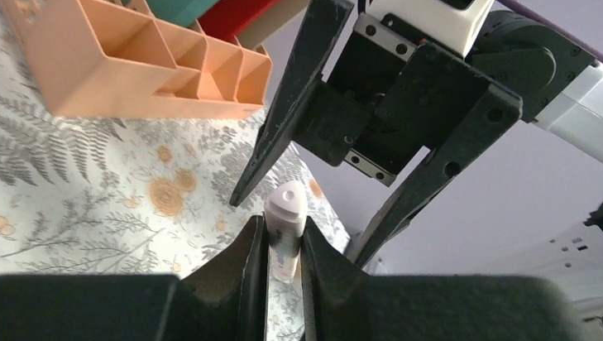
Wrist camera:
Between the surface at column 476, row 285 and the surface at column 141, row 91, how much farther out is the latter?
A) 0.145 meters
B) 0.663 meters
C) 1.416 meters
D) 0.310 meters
D
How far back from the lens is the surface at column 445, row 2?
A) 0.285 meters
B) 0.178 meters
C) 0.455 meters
B
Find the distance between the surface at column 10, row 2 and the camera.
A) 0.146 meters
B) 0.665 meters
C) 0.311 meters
C
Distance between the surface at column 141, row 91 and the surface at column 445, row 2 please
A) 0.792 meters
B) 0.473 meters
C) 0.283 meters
C
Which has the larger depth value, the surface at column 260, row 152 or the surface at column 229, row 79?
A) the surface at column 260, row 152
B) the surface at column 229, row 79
B
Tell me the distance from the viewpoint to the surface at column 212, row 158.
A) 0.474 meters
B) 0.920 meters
A
